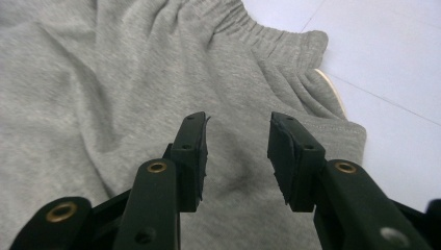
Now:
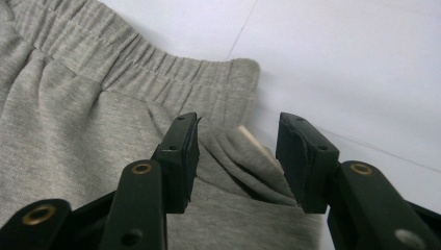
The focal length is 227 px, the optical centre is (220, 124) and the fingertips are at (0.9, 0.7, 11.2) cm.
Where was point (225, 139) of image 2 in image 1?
[303, 75]
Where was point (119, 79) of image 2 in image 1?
[225, 29]
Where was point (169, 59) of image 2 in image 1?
[258, 27]
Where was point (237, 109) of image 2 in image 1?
[311, 61]
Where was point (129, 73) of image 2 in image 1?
[232, 28]
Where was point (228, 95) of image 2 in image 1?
[304, 52]
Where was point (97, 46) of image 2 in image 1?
[218, 3]
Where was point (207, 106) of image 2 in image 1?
[288, 57]
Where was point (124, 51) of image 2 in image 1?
[232, 12]
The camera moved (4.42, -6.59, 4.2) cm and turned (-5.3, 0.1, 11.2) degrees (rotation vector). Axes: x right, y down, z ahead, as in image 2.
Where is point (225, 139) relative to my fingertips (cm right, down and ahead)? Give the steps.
In image 1: (303, 75)
Lens distortion: small
Corrected for the turn = (303, 75) rotated by (5.3, -0.1, -11.2) degrees = (291, 37)
Shift in y = 37 - 139 = -102 px
Pixels from centre = 37 - 124 = -87 px
Depth = (focal length * move down - pixels from centre * move ahead) / shift = (227 * (-6.59) - (-87) * 4.2) / (-102) = (-1495.93 - (-365.4)) / (-102) = -1130.53 / (-102) = 11.1 cm
Right of the camera = (x - centre x) * depth / focal length = (225 - 220) * 11.1 / 227 = 0.2 cm
Down from the camera = (y - centre y) * depth / focal length = (139 - 124) * 11.1 / 227 = 0.7 cm
Offset = (right, down, depth) - fingertips = (0.2, 0.7, 11.1) - (0.9, 0.7, 11.2) = (-0.7, 0.0, -0.1) cm
Would closing now pinch that exact spot? yes
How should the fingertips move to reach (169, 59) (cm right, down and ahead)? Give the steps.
In image 1: (258, 27)
Lens distortion: small
Corrected for the turn = (258, 27) rotated by (5.3, -0.1, -11.2) degrees = (237, -5)
Shift in x = 237 - 169 = 68 px
Pixels from centre = 237 - 220 = 17 px
Depth = (focal length * move right - pixels from centre * move ahead) / shift = (227 * 4.42 - 17 * 4.2) / 68 = (1003.34 - 71.4) / 68 = 931.94 / 68 = 13.7 cm
Right of the camera = (x - centre x) * depth / focal length = (169 - 220) * 13.7 / 227 = -3.1 cm
Down from the camera = (y - centre y) * depth / focal length = (59 - 124) * 13.7 / 227 = -3.9 cm
Offset = (right, down, depth) - fingertips = (-3.1, -3.9, 13.7) - (0.9, 0.7, 11.2) = (-4.0, -4.6, 2.5) cm
Would closing now pinch that exact spot? no
